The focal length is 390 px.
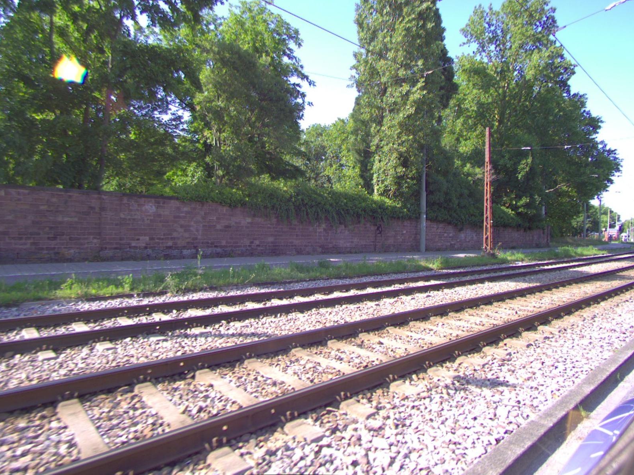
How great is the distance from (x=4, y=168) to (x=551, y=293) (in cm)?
1566

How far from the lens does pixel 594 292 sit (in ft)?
35.3

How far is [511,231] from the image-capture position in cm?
3680

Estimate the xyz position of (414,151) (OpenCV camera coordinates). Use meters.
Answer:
(5.52, -4.76, 22.86)

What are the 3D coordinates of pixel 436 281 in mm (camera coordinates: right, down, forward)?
(3631, 1306, 12341)

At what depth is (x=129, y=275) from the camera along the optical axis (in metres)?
9.98

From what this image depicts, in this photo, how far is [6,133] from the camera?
35.5ft

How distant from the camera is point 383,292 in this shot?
29.1 ft

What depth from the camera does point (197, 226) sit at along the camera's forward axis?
1546 centimetres

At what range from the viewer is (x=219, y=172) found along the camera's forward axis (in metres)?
16.3

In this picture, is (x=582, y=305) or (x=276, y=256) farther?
(x=276, y=256)

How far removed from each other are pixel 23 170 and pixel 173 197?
4.82 metres

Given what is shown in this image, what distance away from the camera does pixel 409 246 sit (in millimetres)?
25616

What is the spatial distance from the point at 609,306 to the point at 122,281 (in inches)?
403

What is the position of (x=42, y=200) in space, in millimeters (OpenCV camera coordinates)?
(-8598, -1107, 11765)

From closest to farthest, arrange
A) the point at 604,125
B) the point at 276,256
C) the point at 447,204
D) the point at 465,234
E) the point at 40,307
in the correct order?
the point at 40,307 < the point at 276,256 < the point at 447,204 < the point at 465,234 < the point at 604,125

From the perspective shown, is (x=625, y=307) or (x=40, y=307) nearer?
(x=40, y=307)

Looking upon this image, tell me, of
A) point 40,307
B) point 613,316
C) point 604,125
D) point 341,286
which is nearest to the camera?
point 40,307

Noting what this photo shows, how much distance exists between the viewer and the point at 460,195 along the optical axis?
28.5m

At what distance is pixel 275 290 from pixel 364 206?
551 inches

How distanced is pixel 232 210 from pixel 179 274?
6818 mm

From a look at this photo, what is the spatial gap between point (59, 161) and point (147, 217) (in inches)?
130

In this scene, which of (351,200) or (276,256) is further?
(351,200)
